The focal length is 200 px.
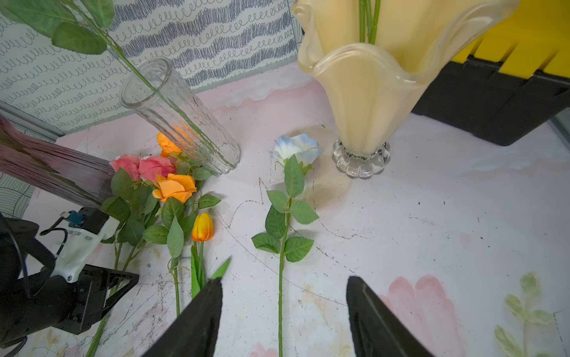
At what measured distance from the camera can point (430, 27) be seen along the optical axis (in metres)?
0.17

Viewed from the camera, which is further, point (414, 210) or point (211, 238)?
point (211, 238)

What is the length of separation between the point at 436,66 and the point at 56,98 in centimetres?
84.5

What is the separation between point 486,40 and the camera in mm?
198

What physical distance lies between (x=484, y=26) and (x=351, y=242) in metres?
0.25

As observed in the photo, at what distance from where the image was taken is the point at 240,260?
33.2 centimetres

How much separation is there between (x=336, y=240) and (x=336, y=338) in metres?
0.12

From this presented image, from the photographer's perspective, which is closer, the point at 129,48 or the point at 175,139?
the point at 175,139

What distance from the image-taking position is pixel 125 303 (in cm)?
35.6

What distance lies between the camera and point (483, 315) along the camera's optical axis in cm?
23.3

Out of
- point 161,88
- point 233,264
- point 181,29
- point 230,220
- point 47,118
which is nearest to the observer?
point 161,88

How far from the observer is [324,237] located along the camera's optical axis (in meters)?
0.31

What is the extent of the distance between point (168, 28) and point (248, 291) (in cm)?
51.2

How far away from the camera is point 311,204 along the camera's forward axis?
1.104 feet

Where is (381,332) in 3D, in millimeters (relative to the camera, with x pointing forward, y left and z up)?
(64, -32, -47)

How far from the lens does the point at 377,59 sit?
0.412 feet

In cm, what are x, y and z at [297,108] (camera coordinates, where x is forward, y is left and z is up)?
(42.2, -3.2, 13.0)

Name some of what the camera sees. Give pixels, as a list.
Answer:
- pale-blue rose (297,148)
